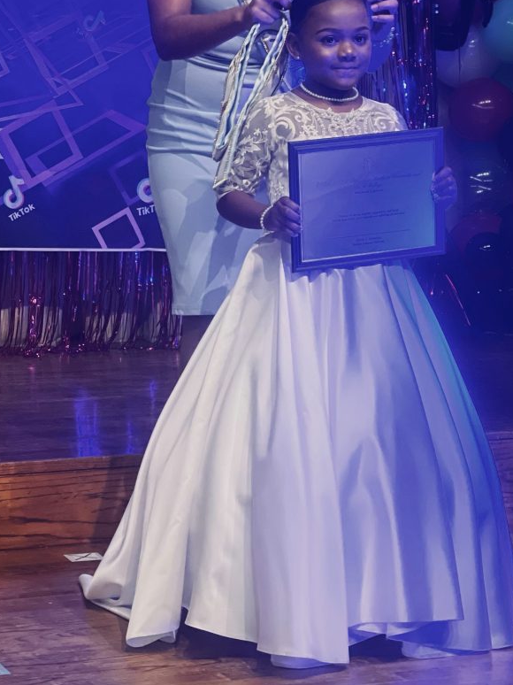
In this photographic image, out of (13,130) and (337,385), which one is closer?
(337,385)

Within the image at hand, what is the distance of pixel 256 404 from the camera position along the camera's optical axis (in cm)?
279

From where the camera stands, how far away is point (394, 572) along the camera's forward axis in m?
2.74

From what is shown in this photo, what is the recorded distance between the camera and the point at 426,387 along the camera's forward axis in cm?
287

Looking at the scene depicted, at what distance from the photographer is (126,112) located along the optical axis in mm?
6105

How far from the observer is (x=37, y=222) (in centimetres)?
601

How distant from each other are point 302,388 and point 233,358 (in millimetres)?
196

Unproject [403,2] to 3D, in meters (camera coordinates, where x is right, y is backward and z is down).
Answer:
(0.63, -5.93, -1.45)

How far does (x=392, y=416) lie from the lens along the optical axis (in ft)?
9.25

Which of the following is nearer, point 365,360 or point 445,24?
point 365,360

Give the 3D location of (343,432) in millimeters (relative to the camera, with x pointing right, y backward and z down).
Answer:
(173, -2794, 178)

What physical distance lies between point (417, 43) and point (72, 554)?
3.22 metres

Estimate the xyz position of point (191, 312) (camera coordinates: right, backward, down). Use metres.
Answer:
(-0.15, -3.19, -0.07)

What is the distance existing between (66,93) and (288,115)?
3.29 metres

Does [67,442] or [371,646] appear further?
[67,442]

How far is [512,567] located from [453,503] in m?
0.26

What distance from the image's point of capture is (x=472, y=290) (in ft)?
21.2

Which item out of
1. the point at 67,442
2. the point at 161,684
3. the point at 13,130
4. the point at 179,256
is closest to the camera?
the point at 161,684

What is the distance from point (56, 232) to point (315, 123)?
3291mm

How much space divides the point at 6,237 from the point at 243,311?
3.26 m

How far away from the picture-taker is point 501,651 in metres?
2.82

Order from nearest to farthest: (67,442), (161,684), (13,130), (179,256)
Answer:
(161,684)
(179,256)
(67,442)
(13,130)

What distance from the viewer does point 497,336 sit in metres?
6.49
